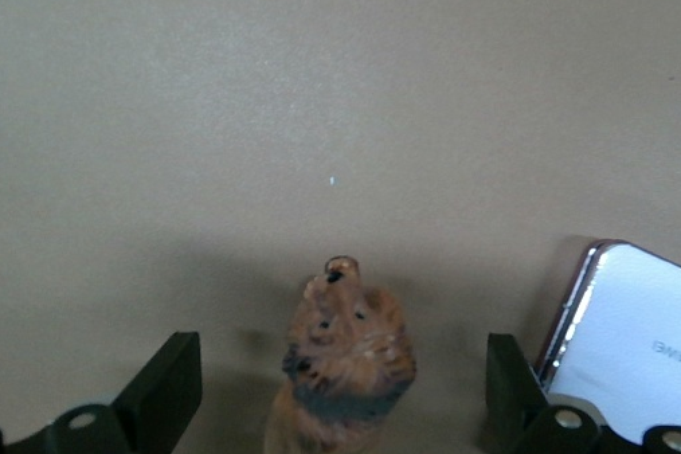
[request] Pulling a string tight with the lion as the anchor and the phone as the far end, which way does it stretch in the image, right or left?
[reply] right
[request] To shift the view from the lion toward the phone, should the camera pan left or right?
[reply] right
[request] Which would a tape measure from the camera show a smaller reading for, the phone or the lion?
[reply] the lion
